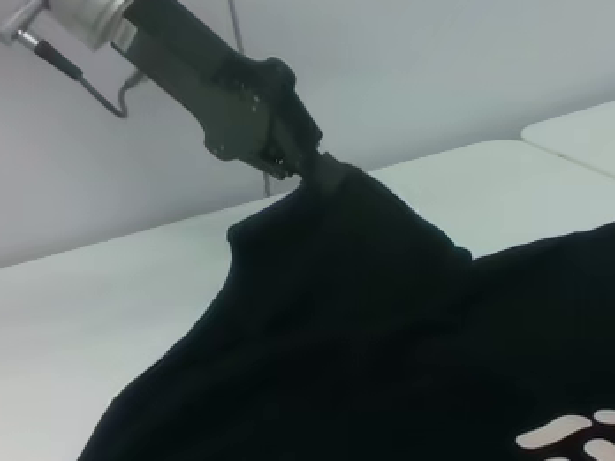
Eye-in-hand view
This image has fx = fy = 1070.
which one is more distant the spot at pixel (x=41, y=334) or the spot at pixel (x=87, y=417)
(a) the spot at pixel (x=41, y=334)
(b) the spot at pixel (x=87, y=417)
a
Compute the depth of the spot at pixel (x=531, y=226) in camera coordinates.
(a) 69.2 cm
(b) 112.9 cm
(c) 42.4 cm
a
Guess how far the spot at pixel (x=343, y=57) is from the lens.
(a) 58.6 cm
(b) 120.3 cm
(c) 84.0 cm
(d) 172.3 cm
c
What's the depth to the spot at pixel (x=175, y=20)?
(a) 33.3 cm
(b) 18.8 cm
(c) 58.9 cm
c
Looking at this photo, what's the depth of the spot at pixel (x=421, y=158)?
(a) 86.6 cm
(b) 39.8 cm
a
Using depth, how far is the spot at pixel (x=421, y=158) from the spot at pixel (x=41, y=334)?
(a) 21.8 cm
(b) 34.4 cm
b
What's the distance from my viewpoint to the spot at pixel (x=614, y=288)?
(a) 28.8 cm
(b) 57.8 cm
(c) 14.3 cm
b
